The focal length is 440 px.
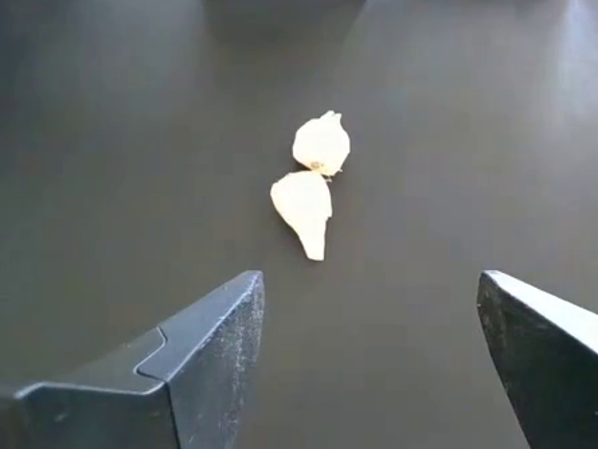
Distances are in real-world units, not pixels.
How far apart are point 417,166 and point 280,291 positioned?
16.1cm

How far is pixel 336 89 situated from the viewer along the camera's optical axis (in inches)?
15.77

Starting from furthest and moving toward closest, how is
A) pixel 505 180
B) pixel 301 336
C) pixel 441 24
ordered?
pixel 441 24
pixel 505 180
pixel 301 336

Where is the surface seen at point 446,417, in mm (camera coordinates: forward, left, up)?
(308, -108, -140)

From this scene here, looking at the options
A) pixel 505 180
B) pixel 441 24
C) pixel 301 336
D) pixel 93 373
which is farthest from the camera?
pixel 441 24

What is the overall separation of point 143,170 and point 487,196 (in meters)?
0.288

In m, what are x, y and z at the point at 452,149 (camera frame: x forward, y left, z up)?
(0.386, -0.140, 0.068)

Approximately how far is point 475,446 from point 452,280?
12.2 cm

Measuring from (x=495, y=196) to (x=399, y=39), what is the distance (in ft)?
0.610

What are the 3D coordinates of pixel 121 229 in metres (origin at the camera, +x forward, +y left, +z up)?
(0.340, 0.131, -0.003)

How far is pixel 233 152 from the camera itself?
0.369m

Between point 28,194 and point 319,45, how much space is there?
0.903 ft

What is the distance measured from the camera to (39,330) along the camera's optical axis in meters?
0.313

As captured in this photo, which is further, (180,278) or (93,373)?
(180,278)

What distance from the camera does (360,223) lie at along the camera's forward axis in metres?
0.355

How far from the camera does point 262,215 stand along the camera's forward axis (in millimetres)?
352

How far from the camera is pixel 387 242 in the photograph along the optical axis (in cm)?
35.1

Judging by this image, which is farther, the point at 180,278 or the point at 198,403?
the point at 180,278

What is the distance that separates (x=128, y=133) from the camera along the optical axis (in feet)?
1.211

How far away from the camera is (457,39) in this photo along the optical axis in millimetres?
437

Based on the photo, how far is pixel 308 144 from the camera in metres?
0.338

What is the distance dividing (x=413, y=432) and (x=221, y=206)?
0.722ft
